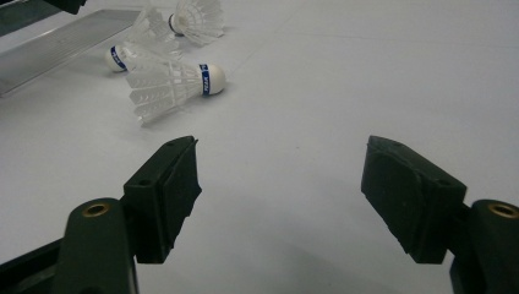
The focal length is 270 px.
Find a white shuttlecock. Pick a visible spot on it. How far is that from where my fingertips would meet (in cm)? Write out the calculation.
Where the fingertips would meet: at (280, 162), depth ≈ 11.2 cm
White shuttlecock: at (164, 82), depth ≈ 20.4 cm
Ahead = object depth - fingertip depth = 20.4 - 11.2 = 9.2 cm
Right of the fingertips ≈ -8.1 cm
Down from the fingertips ≈ -5.6 cm
Total distance = sqrt(ahead^2 + right^2 + down^2) = sqrt(9.2^2 + (-8.1)^2 + (-5.6)^2) = 13.5 cm
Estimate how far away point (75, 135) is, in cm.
22.4
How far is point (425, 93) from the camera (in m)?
0.205
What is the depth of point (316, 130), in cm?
19.0
